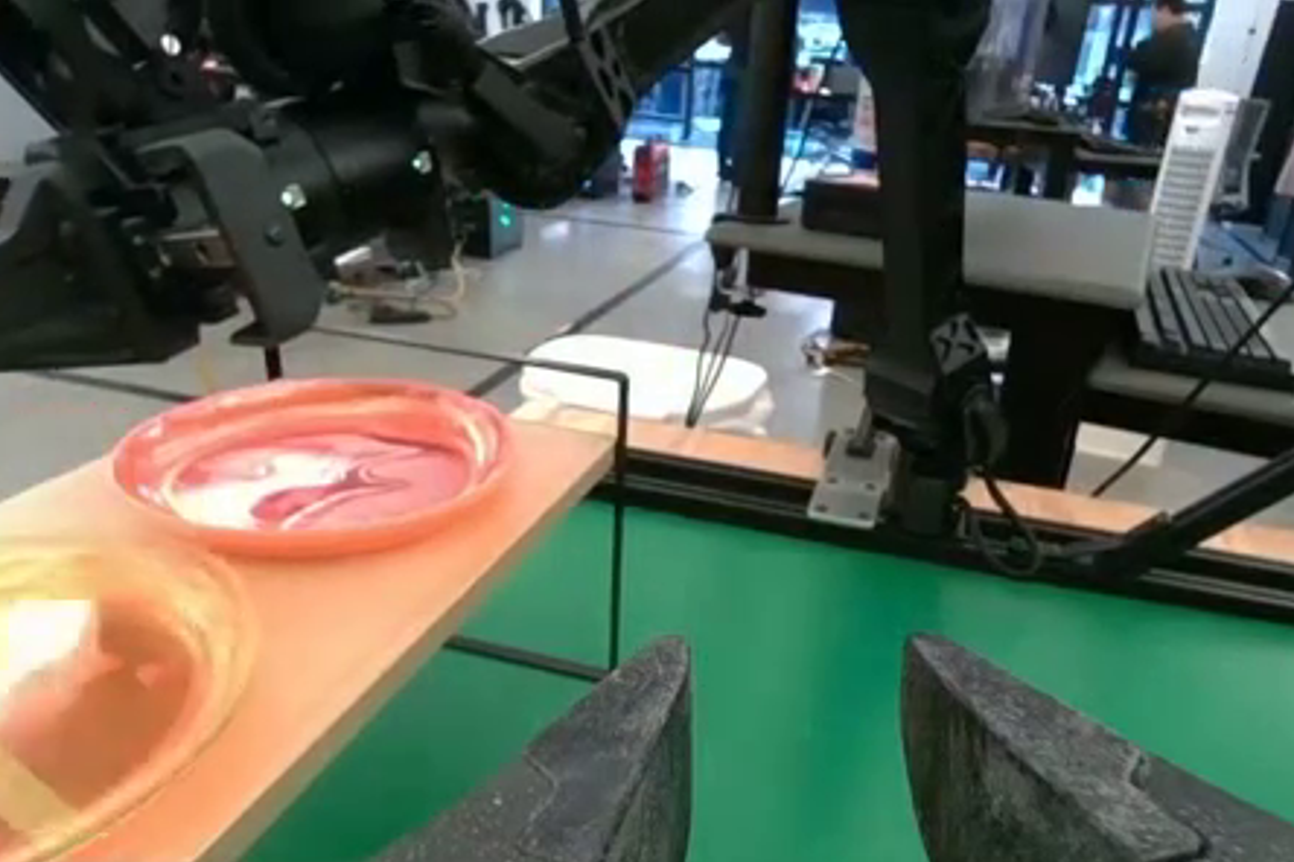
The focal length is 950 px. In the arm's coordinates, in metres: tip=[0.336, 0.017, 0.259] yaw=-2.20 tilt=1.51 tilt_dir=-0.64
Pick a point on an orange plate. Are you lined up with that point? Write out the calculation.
Orange plate: pixel (295, 470)
Spot straight below the gripper: below the image
Offset right in the image ≈ -0.177 m
Offset up in the image ≈ 0.272 m
Image right, in the arm's axes = (cos(yaw), sin(yaw)) = (cos(-2.20), sin(-2.20)) = (-0.589, -0.808)
Image up, in the arm's axes = (-sin(yaw), cos(yaw)) = (0.808, -0.589)
Move = offset right * image right + offset up * image up = -0.177 * (-0.589, -0.808) + 0.272 * (0.808, -0.589) = (0.324, -0.017) m
Goal = tip + move = (0.336, 0.017) + (0.324, -0.017) = (0.660, 0.000) m
Length of the move = sqrt(0.324^2 + (-0.017)^2) = 0.324 m
Lined up (within 0.02 m)? 0.324 >= 0.02, so no
